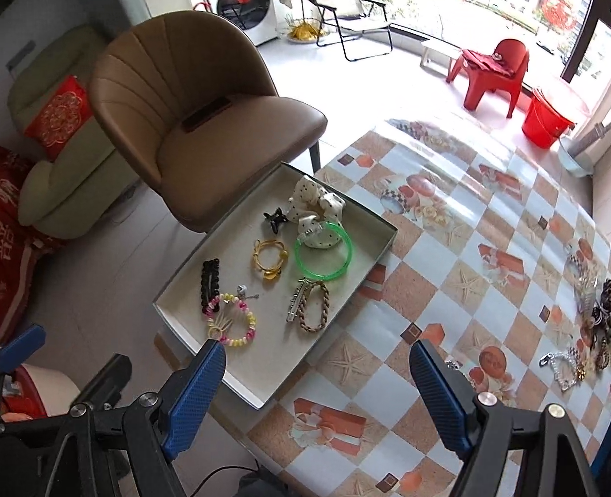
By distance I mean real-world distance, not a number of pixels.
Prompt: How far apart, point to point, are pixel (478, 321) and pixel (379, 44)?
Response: Pixel (379, 44) lies at a distance from pixel (478, 321) of about 92.6 inches.

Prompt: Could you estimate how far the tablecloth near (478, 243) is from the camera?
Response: In this image, the depth of the tablecloth near (478, 243) is roughly 14.6 inches.

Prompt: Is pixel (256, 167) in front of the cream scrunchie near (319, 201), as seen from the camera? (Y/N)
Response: N

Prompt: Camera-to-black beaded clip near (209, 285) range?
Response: Along the camera's viewing axis, the black beaded clip near (209, 285) is 14.6 inches out.

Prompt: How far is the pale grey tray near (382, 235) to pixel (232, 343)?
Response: The distance of the pale grey tray near (382, 235) from pixel (232, 343) is about 10.0 inches.

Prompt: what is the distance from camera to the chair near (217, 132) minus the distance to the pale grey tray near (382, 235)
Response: Seen from the camera, the chair near (217, 132) lies further off than the pale grey tray near (382, 235) by about 13.1 inches.

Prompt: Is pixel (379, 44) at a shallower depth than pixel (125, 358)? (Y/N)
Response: N

